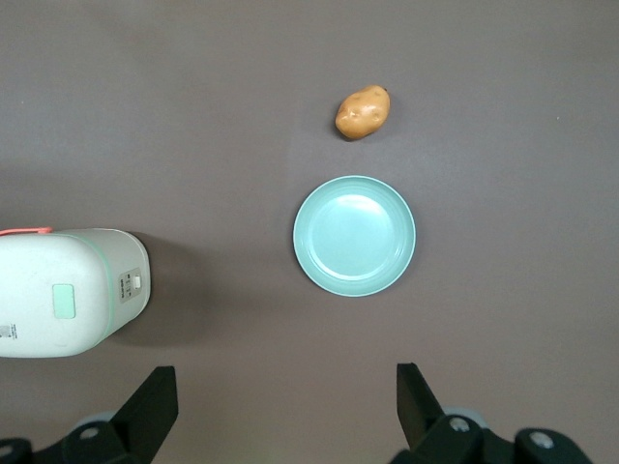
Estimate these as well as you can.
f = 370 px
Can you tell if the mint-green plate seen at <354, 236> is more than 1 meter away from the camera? no
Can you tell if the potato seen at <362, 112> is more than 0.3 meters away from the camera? yes
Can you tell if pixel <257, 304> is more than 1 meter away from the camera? no
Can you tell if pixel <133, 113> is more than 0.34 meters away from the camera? yes
